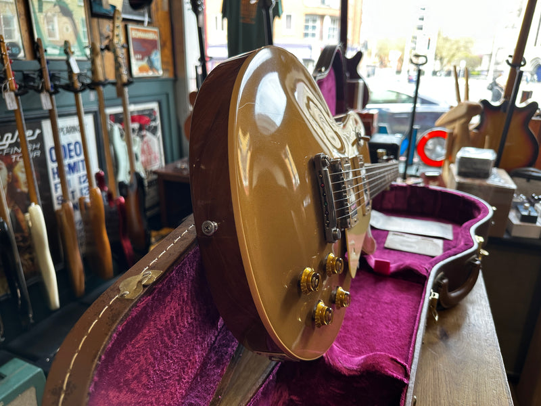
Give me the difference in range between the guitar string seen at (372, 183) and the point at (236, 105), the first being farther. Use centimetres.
The range offset of the guitar string seen at (372, 183) beyond the point at (236, 105) is 33.4 cm.
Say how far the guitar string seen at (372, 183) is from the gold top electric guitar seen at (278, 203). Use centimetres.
Between the guitar string seen at (372, 183) and the gold top electric guitar seen at (278, 203), the distance is 34.6 cm.
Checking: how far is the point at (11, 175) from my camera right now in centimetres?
The point at (11, 175) has a depth from the camera of 106.4 cm.
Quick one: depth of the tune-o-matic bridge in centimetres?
In camera coordinates, the tune-o-matic bridge has a depth of 56.5 cm.
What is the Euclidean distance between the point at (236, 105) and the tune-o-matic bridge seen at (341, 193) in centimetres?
Between the point at (236, 105) and the tune-o-matic bridge seen at (341, 193), the distance is 19.1 cm.
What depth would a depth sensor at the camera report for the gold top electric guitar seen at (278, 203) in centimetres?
The gold top electric guitar seen at (278, 203) has a depth from the camera of 46.3 cm.
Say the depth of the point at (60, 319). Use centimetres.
Seen from the camera, the point at (60, 319) lies at a depth of 113.5 cm.
